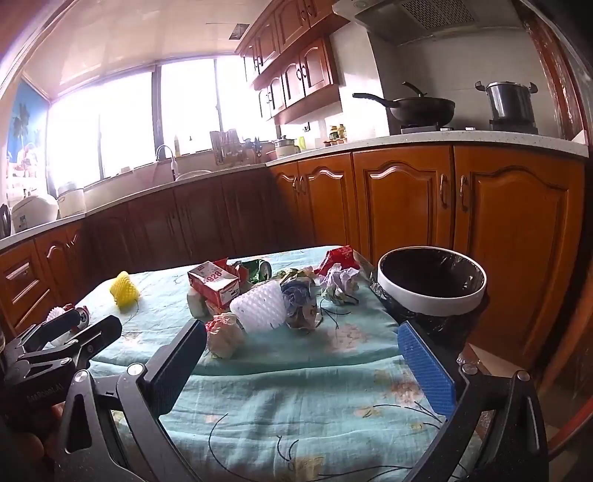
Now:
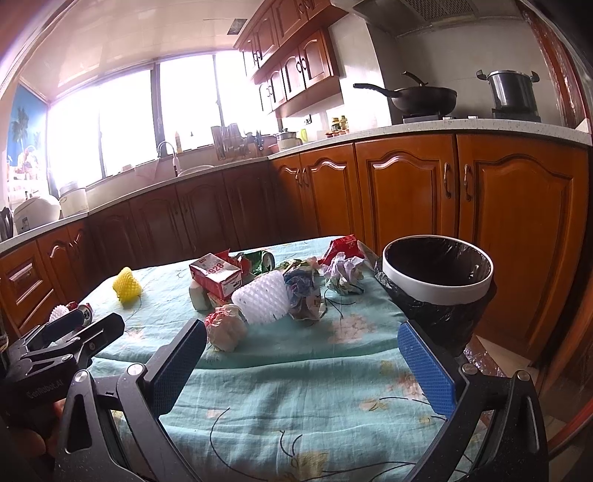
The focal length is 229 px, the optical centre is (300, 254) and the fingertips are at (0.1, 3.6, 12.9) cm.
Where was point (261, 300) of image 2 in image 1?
[259, 309]
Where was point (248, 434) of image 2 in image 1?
[246, 439]
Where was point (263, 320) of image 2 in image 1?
[261, 328]
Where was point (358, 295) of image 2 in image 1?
[354, 305]
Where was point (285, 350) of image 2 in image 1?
[282, 358]
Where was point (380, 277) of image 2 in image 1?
[375, 288]
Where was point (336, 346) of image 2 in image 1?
[332, 355]
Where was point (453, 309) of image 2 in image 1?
[446, 319]
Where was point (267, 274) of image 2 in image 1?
[265, 284]
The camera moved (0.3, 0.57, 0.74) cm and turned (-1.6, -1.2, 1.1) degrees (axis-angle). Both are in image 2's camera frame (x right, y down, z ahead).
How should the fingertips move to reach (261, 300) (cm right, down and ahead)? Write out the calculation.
Same point in image 1: (259, 309)
Lens distortion: small
Corrected for the turn = (259, 309) rotated by (1.6, 1.2, -1.1) degrees = (265, 303)
Shift in x = 265 - 261 = 4 px, too small to triangulate
Depth by eye ≈ 27.7 cm
Right of the camera ≈ -4.8 cm
Down from the camera ≈ 5.7 cm
From the fingertips = (right, down, depth) - fingertips = (-4.8, 5.7, 27.7) - (0.1, 3.6, 12.9) = (-4.9, 2.1, 14.8) cm
If I closed now, would that point be between the fingertips? no
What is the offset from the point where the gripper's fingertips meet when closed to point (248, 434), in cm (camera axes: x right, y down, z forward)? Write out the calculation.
Same point in image 1: (246, 439)
Lens distortion: too large to triangulate
Depth by eye ≈ 15.4 cm
Right of the camera ≈ -4.7 cm
Down from the camera ≈ 16.1 cm
From the fingertips = (right, down, depth) - fingertips = (-4.7, 16.1, 15.4) - (0.1, 3.6, 12.9) = (-4.8, 12.5, 2.5) cm
If I closed now, would that point be between the fingertips? no
